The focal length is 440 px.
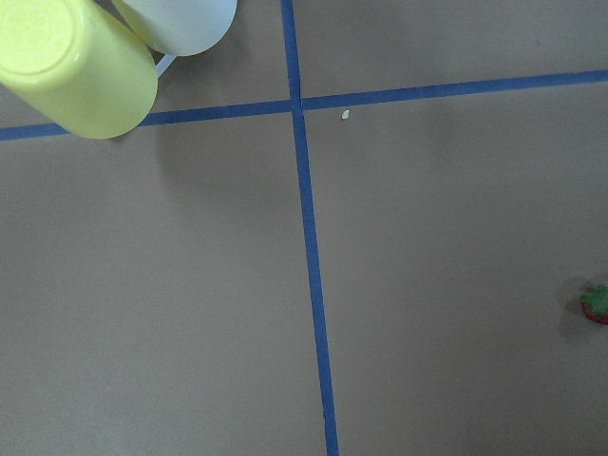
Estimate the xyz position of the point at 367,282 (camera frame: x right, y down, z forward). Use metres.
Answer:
(0.052, 0.043, 0.366)

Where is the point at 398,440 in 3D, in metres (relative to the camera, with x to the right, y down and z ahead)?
(0.079, 0.176, 0.371)

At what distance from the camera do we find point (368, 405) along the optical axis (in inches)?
14.55

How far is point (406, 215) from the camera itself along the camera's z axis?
36.5cm

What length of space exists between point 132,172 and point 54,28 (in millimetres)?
168

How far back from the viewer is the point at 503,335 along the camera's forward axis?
1.216 ft

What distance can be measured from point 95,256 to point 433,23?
335 millimetres

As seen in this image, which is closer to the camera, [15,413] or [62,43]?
[62,43]

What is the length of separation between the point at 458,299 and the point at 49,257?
337 mm

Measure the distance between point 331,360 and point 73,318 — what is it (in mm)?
214

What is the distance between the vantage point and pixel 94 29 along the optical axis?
0.679 ft

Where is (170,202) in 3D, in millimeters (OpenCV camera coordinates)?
(-109, -23, 359)

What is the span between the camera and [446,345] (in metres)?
0.37

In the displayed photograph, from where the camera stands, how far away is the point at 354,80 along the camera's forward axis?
36.1 centimetres

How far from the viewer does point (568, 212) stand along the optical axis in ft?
1.21

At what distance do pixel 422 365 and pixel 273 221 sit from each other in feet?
0.57

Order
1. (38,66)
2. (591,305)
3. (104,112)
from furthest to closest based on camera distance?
(591,305) > (104,112) > (38,66)

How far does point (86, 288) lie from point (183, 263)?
8.1 centimetres

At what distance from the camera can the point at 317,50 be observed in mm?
359

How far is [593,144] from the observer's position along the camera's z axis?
368 mm

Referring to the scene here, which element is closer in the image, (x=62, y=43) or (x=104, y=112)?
(x=62, y=43)

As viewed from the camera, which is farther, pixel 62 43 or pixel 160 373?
pixel 160 373

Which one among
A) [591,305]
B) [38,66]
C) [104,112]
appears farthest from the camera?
[591,305]
